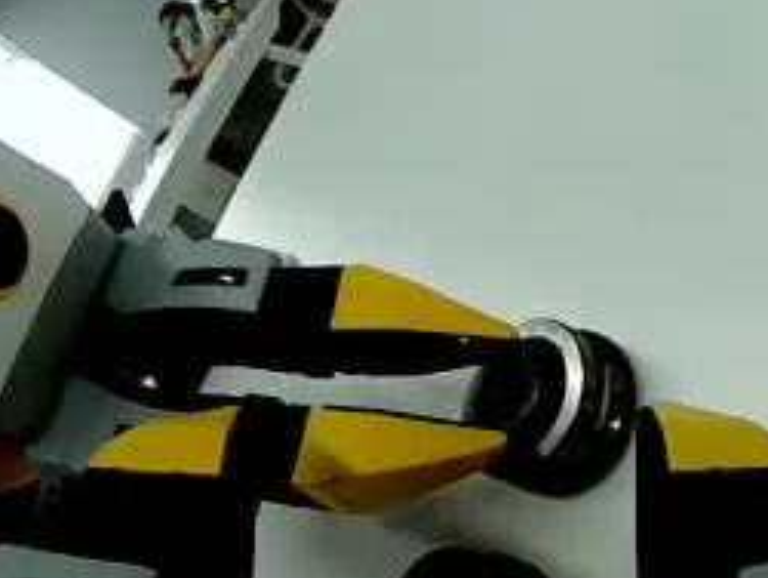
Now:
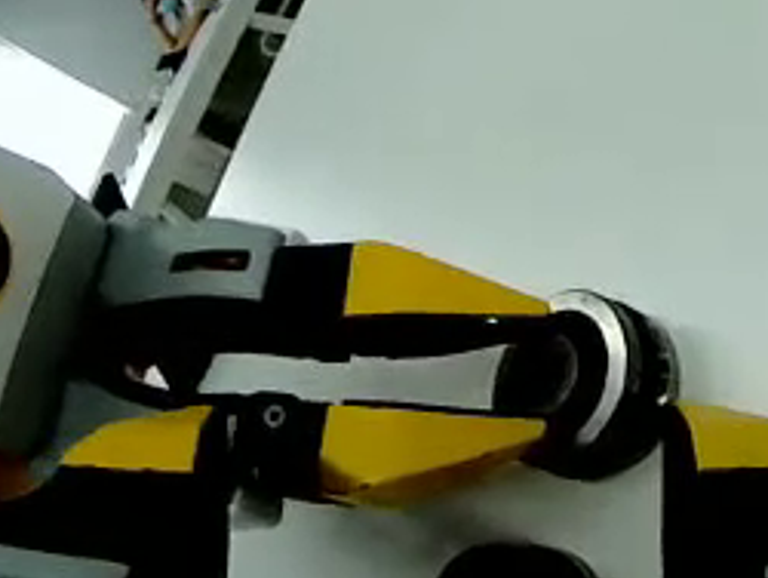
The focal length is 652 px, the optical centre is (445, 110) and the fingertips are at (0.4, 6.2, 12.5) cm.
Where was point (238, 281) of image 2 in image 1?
[235, 295]
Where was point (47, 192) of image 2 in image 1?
[65, 199]
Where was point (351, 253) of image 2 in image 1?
[341, 275]
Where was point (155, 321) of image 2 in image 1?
[155, 329]
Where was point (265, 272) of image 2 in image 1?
[261, 288]
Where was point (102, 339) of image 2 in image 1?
[103, 343]
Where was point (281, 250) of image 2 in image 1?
[276, 270]
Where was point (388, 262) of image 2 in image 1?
[374, 284]
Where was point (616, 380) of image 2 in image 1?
[572, 401]
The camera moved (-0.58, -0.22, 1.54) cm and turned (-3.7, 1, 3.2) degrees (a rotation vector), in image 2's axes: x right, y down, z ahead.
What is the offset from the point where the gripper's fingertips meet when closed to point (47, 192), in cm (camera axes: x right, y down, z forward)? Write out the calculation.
In image 1: (65, 199)
Lens distortion: too large to triangulate
Depth ≈ 14.2 cm
Right of the camera ≈ -10.1 cm
Down from the camera ≈ 2.1 cm
Offset = (right, down, depth) - fingertips = (-10.1, 2.1, 14.2) - (0.4, 6.2, 12.5) = (-10.5, -4.1, 1.7) cm
Between the fingers? no
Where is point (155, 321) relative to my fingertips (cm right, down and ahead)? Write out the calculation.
In image 1: (155, 329)
Lens distortion: too large to triangulate
Depth ≈ 15.7 cm
Right of the camera ≈ -7.8 cm
Down from the camera ≈ 5.7 cm
Offset = (right, down, depth) - fingertips = (-7.8, 5.7, 15.7) - (0.4, 6.2, 12.5) = (-8.2, -0.5, 3.2) cm
Between the fingers? no
